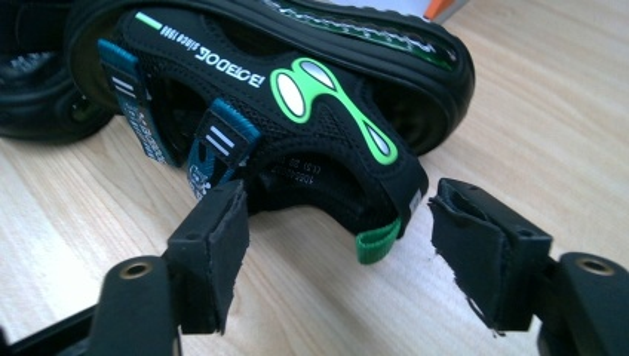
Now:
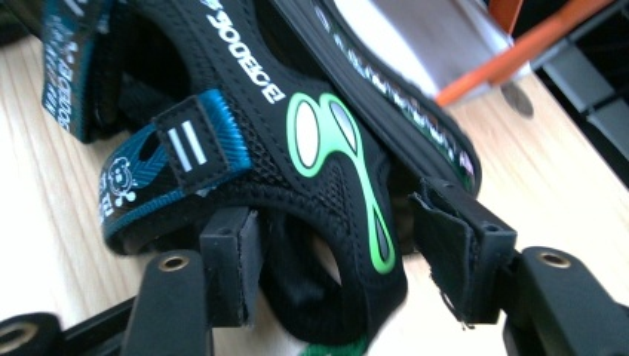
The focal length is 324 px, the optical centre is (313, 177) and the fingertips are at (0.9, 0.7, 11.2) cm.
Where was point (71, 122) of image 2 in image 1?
[165, 158]
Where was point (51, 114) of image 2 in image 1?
[154, 159]
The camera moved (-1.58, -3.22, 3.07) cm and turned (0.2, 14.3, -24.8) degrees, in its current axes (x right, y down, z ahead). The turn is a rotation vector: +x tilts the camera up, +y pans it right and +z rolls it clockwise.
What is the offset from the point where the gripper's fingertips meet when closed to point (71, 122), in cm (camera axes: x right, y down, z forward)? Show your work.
In image 1: (165, 158)
Lens distortion: small
With the camera's turn undone = (165, 158) rotated by (-0.2, -14.3, 24.8) degrees = (82, 67)
Disparity in y = 67 - 122 = -55 px
Pixels from centre = 67 - 177 = -110 px
Depth = (focal length * move down - pixels from centre * move ahead) / disparity = (324 * (-3.22) - (-110) * 3.07) / (-55) = (-1043.28 - (-337.7)) / (-55) = -705.58 / (-55) = 12.8 cm
Right of the camera = (x - centre x) * depth / focal length = (71 - 313) * 12.8 / 324 = -9.6 cm
Down from the camera = (y - centre y) * depth / focal length = (122 - 177) * 12.8 / 324 = -2.2 cm
From the fingertips = (right, down, depth) - fingertips = (-9.6, -2.2, 12.8) - (0.9, 0.7, 11.2) = (-10.5, -2.9, 1.6) cm
Between the fingers? no
